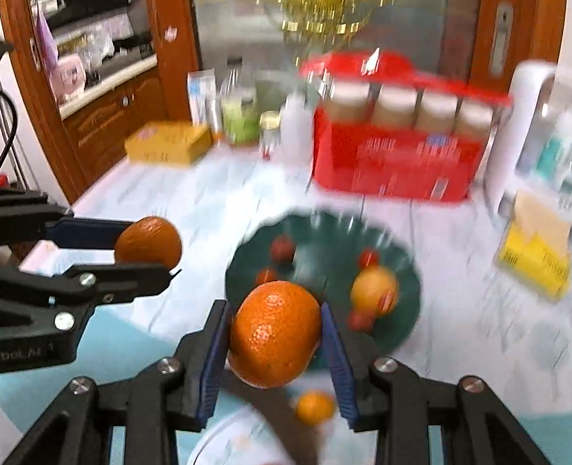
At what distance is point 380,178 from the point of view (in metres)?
0.46

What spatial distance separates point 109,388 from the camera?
0.07 meters

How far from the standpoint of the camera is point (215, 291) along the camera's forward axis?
37.6cm

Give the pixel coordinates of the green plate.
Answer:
(402, 284)

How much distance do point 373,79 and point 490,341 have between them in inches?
15.05

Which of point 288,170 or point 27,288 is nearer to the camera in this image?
point 27,288

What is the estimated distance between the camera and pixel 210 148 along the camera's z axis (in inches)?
25.01

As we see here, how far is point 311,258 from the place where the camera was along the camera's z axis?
40.4cm

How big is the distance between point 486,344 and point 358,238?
233 mm

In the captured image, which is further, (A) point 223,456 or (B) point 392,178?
(B) point 392,178

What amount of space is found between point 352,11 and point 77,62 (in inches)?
51.88

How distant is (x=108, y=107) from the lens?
49.24 inches

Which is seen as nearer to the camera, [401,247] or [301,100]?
[401,247]

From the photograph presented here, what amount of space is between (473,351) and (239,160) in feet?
1.73

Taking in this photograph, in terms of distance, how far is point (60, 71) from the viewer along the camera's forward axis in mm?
934

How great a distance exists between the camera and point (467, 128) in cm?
36.8

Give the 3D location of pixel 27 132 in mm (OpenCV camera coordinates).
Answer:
(-1155, -448, 923)

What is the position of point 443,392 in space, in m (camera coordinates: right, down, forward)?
(0.047, 0.047, 0.071)
